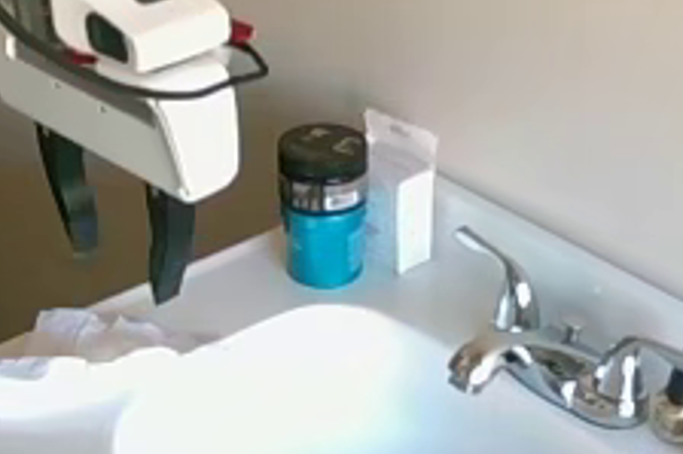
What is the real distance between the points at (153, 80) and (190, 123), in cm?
3.0
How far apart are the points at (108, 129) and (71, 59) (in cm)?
4.6
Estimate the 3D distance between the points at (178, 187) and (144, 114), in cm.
4.5
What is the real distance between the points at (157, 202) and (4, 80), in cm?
14.3
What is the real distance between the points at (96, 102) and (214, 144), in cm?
8.5
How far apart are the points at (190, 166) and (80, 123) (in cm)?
10.2
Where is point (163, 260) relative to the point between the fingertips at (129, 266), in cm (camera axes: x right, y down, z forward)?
3.3, -0.2, -5.4
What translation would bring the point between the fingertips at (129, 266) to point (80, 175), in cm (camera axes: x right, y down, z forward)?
-2.9, -5.9, -1.0
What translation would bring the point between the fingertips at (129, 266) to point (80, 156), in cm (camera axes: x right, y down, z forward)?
-2.8, -7.0, -1.6
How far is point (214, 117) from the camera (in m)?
0.663
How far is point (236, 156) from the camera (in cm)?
68.4
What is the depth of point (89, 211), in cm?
80.1
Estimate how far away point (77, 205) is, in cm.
79.1
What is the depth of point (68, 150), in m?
0.768
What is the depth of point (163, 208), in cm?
71.2
